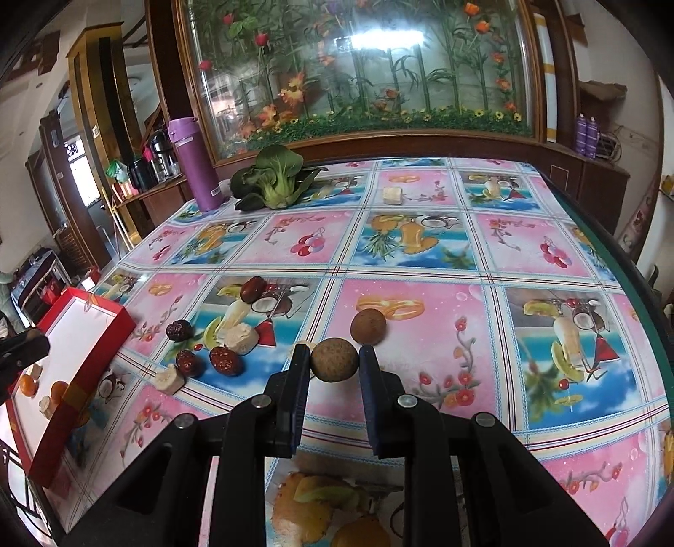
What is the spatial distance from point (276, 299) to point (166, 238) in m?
0.36

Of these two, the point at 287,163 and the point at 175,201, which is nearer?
the point at 287,163

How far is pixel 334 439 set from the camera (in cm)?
12.9

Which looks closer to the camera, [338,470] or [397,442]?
[397,442]

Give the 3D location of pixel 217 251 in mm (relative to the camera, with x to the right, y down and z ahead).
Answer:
(-161, -46, 334)

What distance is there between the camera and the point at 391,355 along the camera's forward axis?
168mm

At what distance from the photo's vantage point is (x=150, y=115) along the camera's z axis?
2.88 m

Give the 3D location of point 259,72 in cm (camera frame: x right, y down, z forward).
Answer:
(-38.2, -109.1, 96.2)

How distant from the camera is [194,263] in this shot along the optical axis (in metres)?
0.32

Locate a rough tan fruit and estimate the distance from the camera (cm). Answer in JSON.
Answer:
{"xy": [335, 361], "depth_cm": 11.3}

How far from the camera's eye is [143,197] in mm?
1314

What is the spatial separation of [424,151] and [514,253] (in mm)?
1007

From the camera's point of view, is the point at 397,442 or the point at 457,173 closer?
the point at 397,442

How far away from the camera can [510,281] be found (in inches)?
7.71

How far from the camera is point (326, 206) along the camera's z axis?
1.239 feet

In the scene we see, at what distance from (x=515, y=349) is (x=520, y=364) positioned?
13 mm

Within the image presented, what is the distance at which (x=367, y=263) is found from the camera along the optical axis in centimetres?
25.0

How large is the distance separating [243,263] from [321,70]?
1185mm
